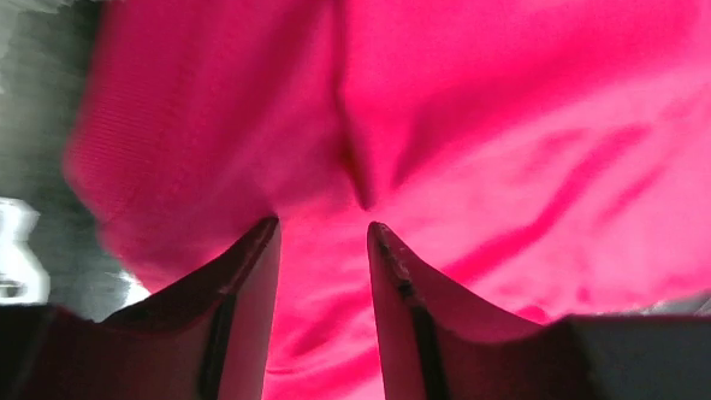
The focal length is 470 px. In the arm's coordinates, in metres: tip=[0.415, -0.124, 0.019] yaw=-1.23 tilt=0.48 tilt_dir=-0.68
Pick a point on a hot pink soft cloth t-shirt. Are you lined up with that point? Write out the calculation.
Hot pink soft cloth t-shirt: at (466, 64)
Spot straight below the gripper: (316, 224)
Offset right in the picture ≈ 0.043 m
Offset up in the picture ≈ 0.050 m
Picture right, in the arm's axes = (cos(yaw), sin(yaw)) = (cos(-1.23), sin(-1.23)) = (0.334, -0.942)
Picture up, in the arm's axes = (-sin(yaw), cos(yaw)) = (0.942, 0.334)
Move = offset right × picture right + offset up × picture up = 0.043 × (0.334, -0.942) + 0.050 × (0.942, 0.334) = (0.061, -0.024) m
New position = tip + move = (0.415, -0.124) + (0.061, -0.024) = (0.476, -0.148) m
Distance to move = √(0.061² + (-0.024)²) = 0.066 m
Lined up (within 0.02 m)? 0.066 ≥ 0.02, so no
